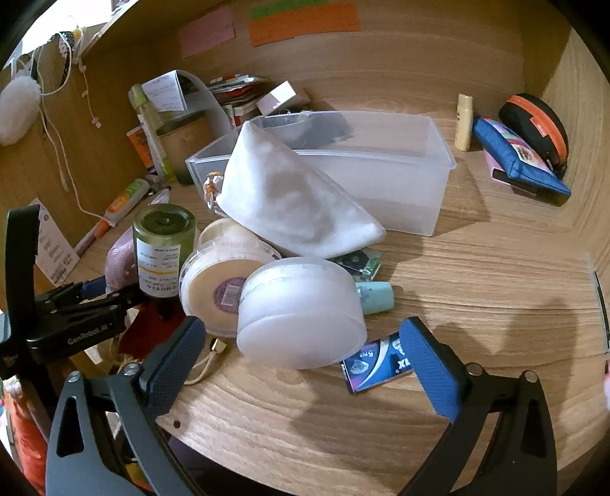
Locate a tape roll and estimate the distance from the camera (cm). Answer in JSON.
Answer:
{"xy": [217, 286], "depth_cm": 12.4}

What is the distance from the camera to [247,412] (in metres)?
0.114

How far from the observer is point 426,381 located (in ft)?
0.242

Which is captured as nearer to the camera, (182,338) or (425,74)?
(182,338)

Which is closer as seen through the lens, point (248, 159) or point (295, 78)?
point (248, 159)

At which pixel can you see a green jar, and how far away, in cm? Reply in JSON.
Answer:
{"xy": [164, 248], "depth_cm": 11.6}

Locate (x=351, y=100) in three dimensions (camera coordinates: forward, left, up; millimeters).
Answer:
(359, -93, 283)

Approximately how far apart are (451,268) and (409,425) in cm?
12.3

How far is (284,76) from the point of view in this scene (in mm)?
354

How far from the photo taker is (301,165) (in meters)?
0.127

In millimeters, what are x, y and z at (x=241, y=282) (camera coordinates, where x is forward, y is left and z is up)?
(129, 34, -16)

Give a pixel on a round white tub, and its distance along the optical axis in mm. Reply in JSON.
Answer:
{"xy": [301, 313], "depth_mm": 93}

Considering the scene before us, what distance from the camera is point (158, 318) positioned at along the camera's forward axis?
0.166m

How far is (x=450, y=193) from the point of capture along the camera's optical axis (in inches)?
9.05

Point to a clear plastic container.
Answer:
(381, 160)

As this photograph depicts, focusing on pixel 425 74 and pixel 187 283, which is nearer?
pixel 187 283

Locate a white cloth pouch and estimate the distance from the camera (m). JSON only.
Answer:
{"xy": [286, 198], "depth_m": 0.136}

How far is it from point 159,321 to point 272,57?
46.3 cm

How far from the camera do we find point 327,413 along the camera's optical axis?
109 millimetres

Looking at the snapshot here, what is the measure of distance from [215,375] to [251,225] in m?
0.103

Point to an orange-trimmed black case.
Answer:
[538, 126]

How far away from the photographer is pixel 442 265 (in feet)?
0.541

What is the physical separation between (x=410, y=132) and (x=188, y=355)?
327mm
